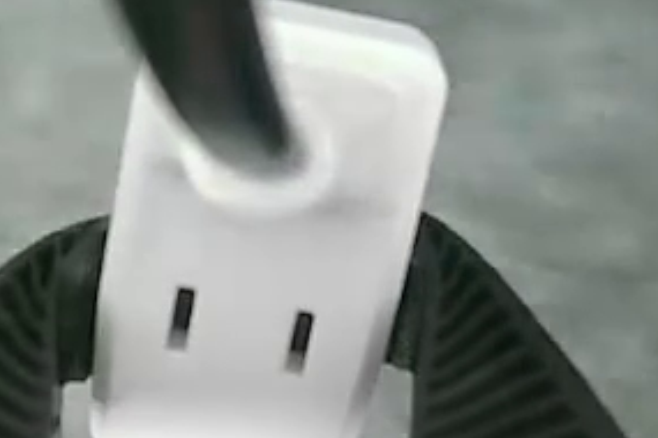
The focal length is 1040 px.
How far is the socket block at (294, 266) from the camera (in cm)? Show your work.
Actual size ≈ 3.3 cm
Edge pixels: (109, 226), (400, 289)
Size in pixels = √((400 - 109)² + (289 - 226)²) = 298 px
Depth = focal length · actual size / size in pixels = 1040 · 3.3 / 298 = 11.5 cm
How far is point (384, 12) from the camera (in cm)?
17.5
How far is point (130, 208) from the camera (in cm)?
11.3
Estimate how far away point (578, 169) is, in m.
0.179
